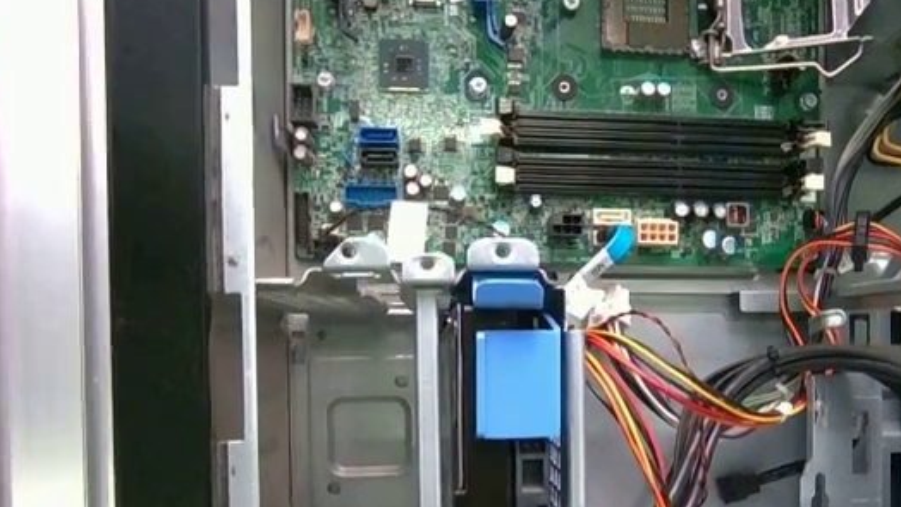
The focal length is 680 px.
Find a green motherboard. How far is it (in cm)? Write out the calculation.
Position in the image: (404, 52)
Edges: (291, 99), (817, 99)
Apparent size = 817 − 291 = 526 px
True size ≈ 24.0 cm
Distance = focal length × true size ÷ apparent size = 680 × 24.0 ÷ 526 = 31.0 cm
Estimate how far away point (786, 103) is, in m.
0.32
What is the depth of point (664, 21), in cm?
31.1
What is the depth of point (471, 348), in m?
0.17
